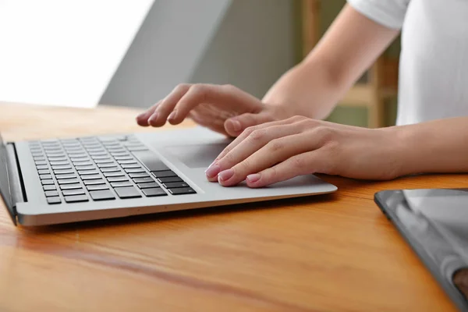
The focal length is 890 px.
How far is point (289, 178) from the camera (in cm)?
64.3
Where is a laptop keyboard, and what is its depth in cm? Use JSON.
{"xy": [102, 170], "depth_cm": 68.4}
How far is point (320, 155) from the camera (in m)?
0.653
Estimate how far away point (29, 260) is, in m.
0.542
